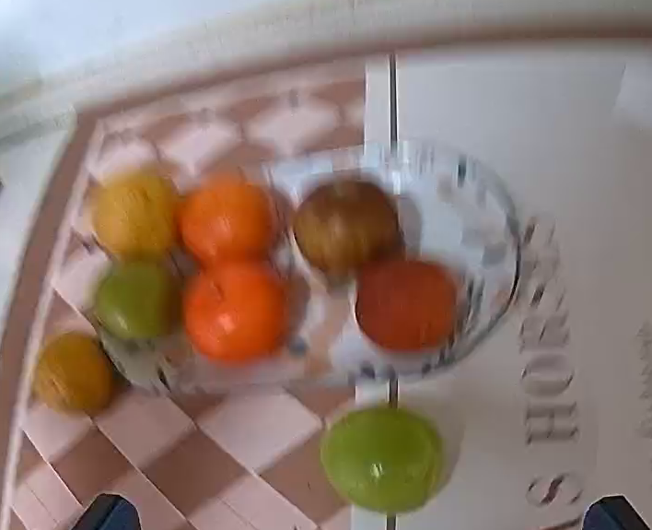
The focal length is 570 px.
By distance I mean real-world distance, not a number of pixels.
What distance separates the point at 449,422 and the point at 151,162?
0.34 metres

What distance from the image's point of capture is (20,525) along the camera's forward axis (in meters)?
0.34

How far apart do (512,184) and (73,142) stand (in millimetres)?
427

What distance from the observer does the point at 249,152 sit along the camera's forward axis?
0.45m

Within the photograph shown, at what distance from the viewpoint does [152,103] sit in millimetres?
527

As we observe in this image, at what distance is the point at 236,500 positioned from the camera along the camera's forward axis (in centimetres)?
31.1

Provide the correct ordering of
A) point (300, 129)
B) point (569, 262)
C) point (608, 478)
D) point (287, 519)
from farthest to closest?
point (300, 129), point (569, 262), point (287, 519), point (608, 478)

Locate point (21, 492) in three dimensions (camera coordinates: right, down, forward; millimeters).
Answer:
(-229, 160, 354)

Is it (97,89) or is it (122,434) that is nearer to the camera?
(122,434)

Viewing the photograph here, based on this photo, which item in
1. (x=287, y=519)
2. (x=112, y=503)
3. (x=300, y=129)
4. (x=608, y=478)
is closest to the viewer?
(x=112, y=503)

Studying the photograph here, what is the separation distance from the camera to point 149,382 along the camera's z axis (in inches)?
13.36

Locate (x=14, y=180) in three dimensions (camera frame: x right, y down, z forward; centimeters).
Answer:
(-33.5, -10.0, 54.6)

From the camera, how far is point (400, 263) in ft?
0.96

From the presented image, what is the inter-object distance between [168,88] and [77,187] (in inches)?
5.12

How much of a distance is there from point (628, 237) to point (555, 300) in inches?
2.69

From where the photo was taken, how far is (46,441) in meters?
0.37

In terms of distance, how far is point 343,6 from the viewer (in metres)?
0.46

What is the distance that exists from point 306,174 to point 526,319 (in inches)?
6.85

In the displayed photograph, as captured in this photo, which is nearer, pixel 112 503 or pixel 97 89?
pixel 112 503

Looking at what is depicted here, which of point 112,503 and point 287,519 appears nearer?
point 112,503

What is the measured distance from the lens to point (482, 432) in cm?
29.2

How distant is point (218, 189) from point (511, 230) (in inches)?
7.11

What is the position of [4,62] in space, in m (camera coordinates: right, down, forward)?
(-0.338, -0.223, 0.506)
